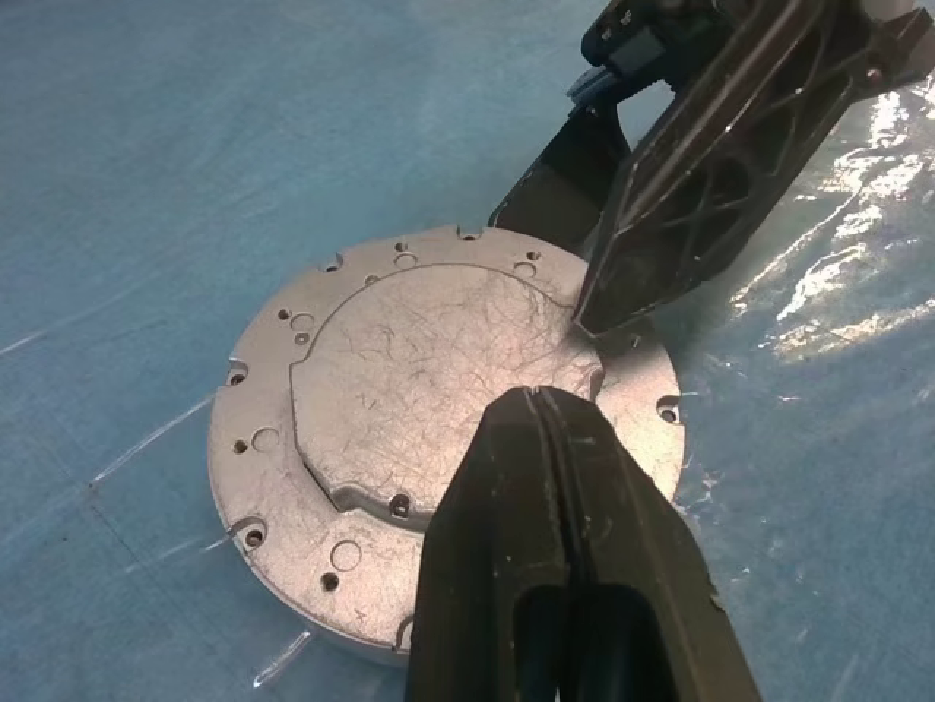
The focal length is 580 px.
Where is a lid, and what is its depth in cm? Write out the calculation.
Location: (440, 367)
Endpoints: (233, 536), (575, 333)
Size in the image = sqrt((575 - 233)^2 + (536 - 333)^2) = 398 px
True size ≈ 7.9 cm
Distance from the camera = focal length * true size / size in the image = 580 * 7.9 / 398 = 11.5 cm
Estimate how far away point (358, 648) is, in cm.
10.0
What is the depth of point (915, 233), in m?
0.20
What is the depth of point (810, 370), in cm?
16.9
